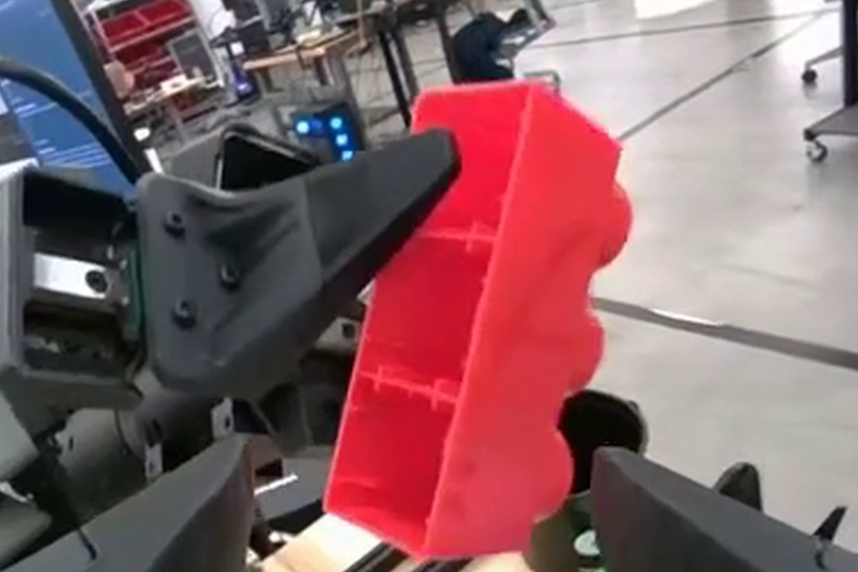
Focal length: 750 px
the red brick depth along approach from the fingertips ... 4 centimeters
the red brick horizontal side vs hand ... right
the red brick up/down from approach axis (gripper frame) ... up: 1 centimeter
